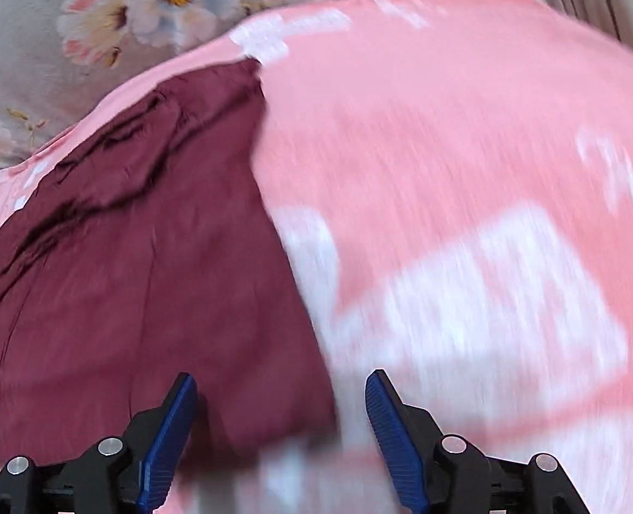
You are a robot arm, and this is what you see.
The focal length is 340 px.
<question>I'd like the distance from the camera to the point at [410, 159]. Answer in mm. Just the number.</question>
<answer>210</answer>
<question>I'd like the distance from the camera to the point at [191, 343]. Answer in mm. Just the number.</question>
<answer>155</answer>
<question>I'd like the distance from the camera to the point at [530, 374]. Answer in mm. Just the number.</question>
<answer>114</answer>
<question>I'd like the distance from the camera to the point at [257, 338]. Answer in mm. Just the number.</question>
<answer>149</answer>
<question>I'd like the distance from the camera to the point at [329, 23]. Answer in mm. Just the number.</question>
<answer>493</answer>
